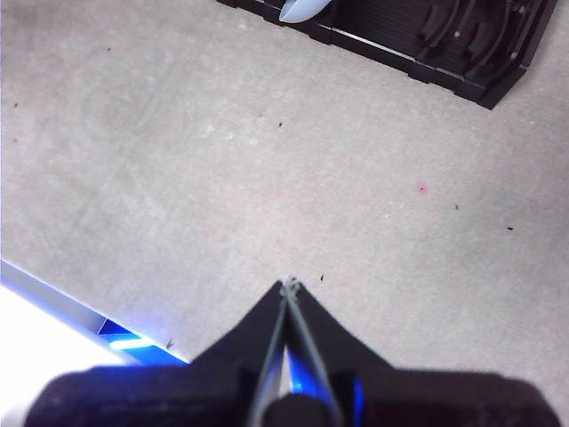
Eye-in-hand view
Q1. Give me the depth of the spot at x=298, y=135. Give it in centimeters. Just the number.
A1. 42.0

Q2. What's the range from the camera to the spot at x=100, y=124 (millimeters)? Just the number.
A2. 438

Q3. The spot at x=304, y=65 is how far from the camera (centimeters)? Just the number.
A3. 43.2

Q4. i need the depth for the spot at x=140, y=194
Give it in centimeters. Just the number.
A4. 42.2

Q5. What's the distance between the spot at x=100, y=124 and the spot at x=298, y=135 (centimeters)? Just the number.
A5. 21.6

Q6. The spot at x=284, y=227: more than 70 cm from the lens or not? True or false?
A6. False

